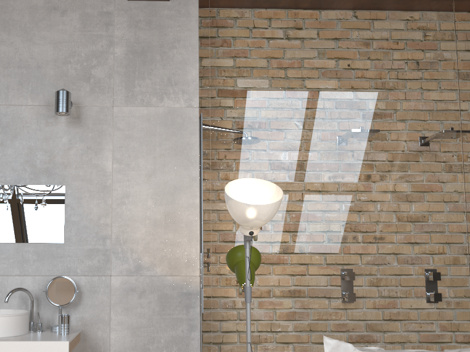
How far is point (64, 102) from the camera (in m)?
3.506
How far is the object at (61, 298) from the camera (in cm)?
341.2
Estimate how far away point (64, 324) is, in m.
3.204
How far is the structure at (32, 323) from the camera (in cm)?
338.6
